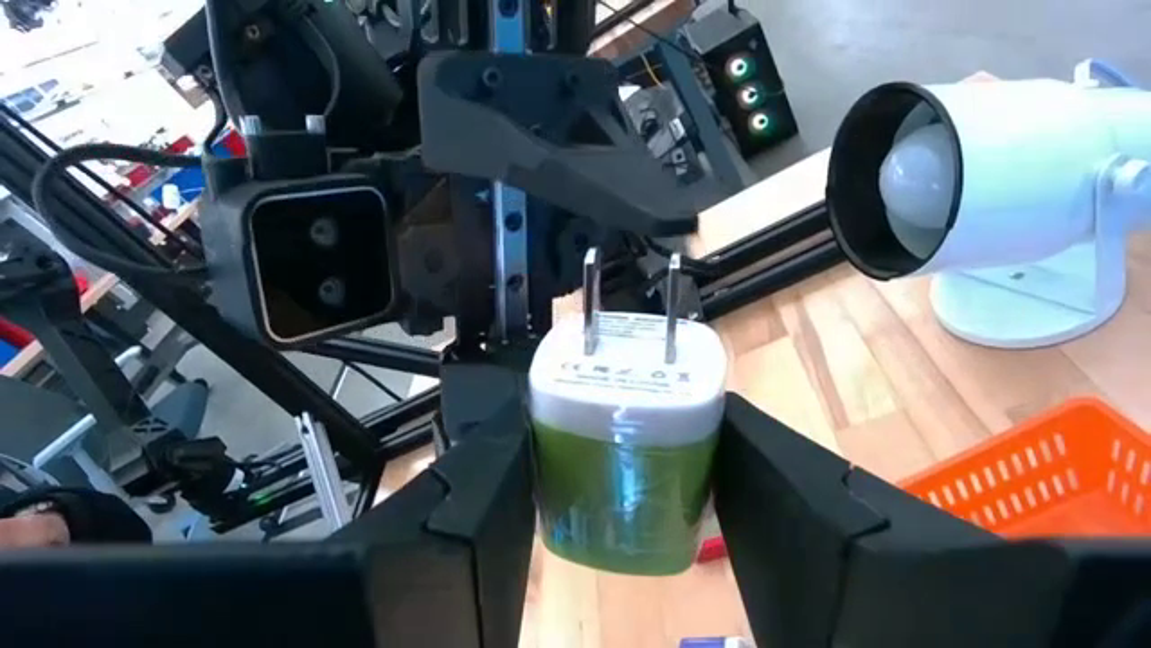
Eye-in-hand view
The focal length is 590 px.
Query: How wide must the gripper open to fit around the green-and-white plug block?
Result: Roughly 2.7 cm
Query: How far is the green-and-white plug block from me, looking through this camera?
Result: Roughly 8.3 cm
Query: Okay, and how long is the green-and-white plug block?
Result: Roughly 4.2 cm
